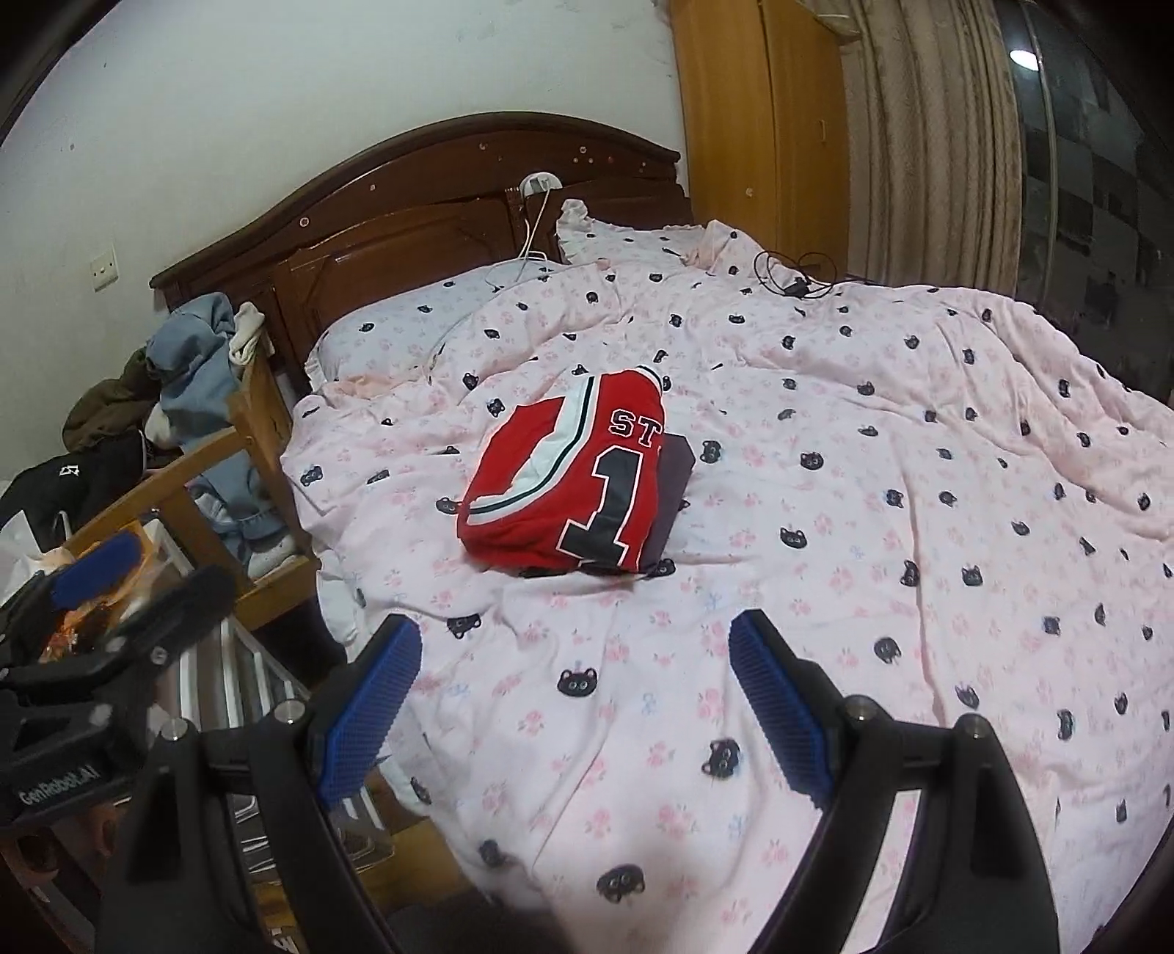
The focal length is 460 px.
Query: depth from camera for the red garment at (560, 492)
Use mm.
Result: 397 millimetres.
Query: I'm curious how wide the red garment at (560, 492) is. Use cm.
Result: 17.7 centimetres.
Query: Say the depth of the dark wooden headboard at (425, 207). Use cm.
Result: 98.1 centimetres.
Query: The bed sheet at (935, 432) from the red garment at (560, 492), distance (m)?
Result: 0.612 metres.
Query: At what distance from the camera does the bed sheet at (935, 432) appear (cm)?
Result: 54.8 centimetres.
